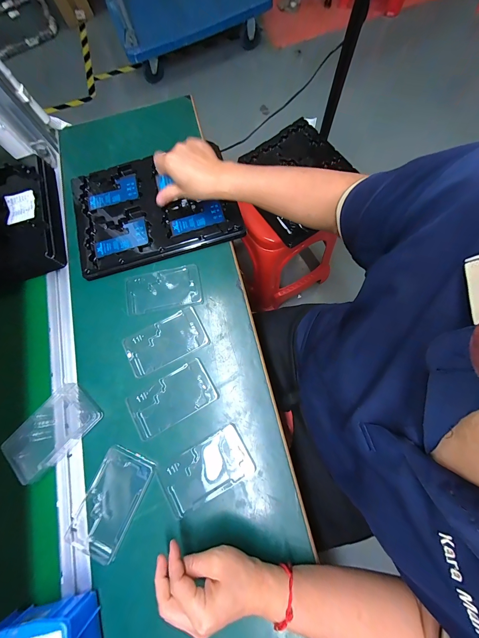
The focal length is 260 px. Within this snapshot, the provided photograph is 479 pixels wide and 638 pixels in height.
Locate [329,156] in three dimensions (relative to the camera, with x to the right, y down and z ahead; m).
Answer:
(0.240, -0.435, 0.704)

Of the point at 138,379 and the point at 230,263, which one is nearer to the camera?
the point at 138,379

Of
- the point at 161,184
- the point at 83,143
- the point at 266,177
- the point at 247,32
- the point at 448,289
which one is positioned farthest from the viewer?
the point at 247,32

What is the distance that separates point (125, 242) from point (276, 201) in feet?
0.886

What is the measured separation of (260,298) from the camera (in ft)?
3.663

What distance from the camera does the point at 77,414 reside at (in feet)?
1.295

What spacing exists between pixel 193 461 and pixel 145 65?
210.4 centimetres

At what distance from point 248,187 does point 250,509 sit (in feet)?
1.498

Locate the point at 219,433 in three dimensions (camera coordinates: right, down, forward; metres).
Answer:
(-0.029, 0.169, 0.387)

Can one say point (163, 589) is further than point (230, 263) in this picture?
No

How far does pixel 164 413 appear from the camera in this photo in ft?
1.307

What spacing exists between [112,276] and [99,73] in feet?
6.403

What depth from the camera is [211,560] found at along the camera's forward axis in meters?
0.297

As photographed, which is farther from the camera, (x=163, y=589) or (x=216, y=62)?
(x=216, y=62)

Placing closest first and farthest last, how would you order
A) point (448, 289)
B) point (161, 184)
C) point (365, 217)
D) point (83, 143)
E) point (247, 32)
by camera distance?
point (448, 289) < point (365, 217) < point (161, 184) < point (83, 143) < point (247, 32)

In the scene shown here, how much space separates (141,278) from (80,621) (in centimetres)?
44.5

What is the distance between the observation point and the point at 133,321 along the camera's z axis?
43.4cm

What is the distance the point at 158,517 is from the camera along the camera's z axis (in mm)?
362

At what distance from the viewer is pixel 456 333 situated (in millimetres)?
163

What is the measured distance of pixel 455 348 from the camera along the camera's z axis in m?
0.163

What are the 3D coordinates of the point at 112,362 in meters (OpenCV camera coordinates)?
(-0.202, 0.070, 0.418)

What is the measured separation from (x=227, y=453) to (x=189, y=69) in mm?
2146

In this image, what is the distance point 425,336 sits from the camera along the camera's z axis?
0.201m
